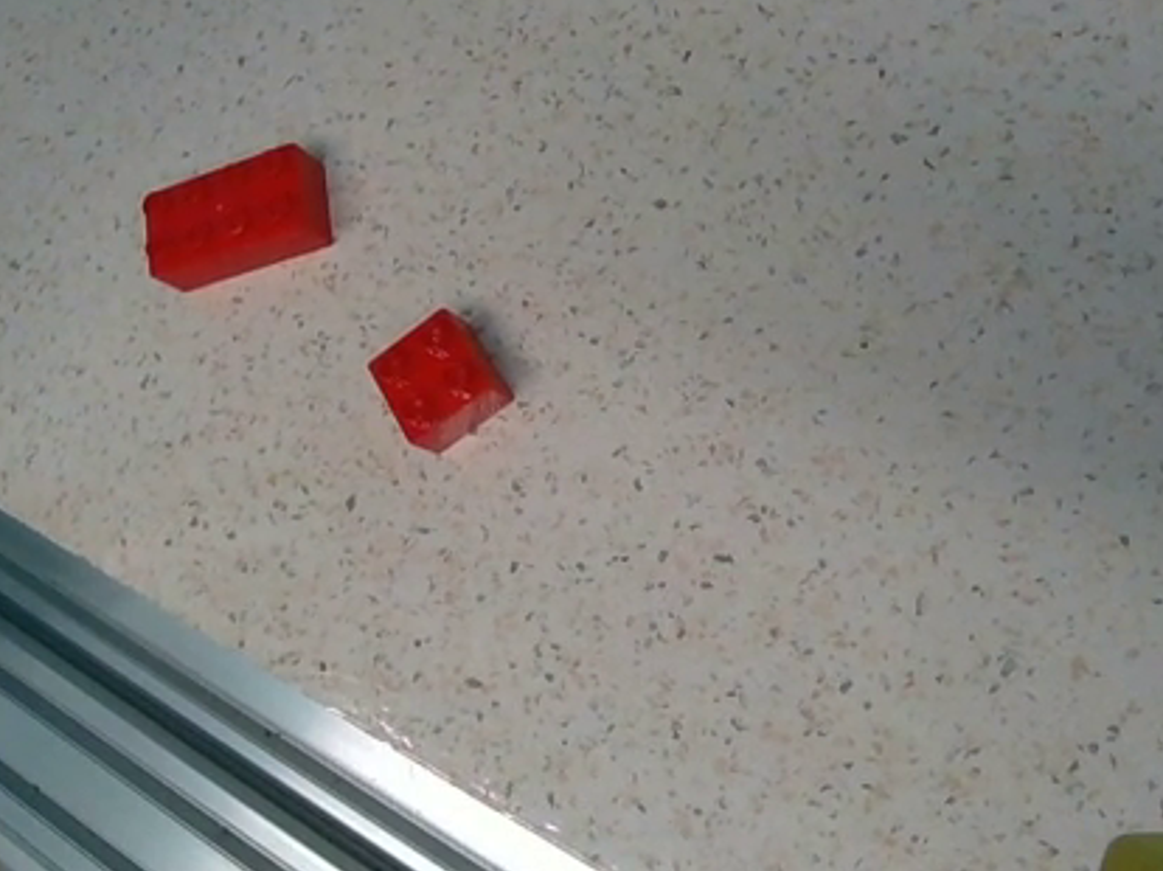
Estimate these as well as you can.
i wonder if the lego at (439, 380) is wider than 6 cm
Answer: No
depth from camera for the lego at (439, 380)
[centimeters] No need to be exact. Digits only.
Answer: 34
